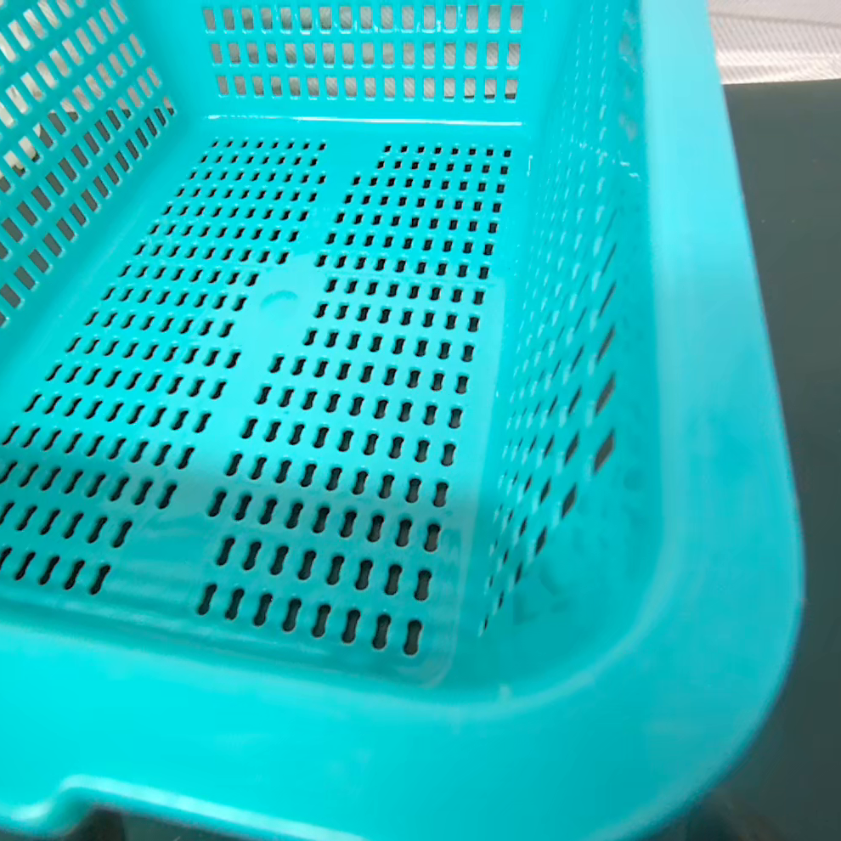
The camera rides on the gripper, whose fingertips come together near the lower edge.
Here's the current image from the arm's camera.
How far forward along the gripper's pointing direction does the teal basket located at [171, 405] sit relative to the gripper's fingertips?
14.6 cm ahead.
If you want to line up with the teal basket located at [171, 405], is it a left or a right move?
Left, judging by the image.
